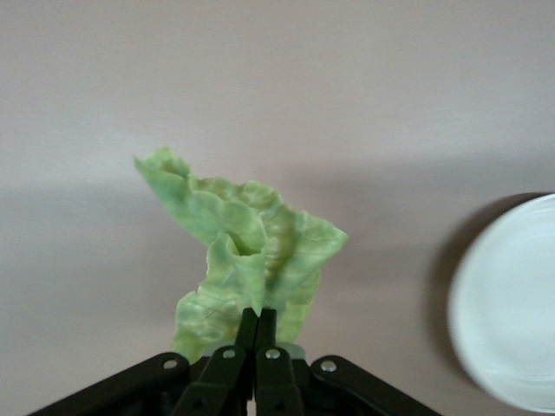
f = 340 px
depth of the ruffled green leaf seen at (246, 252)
164mm

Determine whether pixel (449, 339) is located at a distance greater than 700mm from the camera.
nope

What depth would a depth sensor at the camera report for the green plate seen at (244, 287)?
no green plate visible

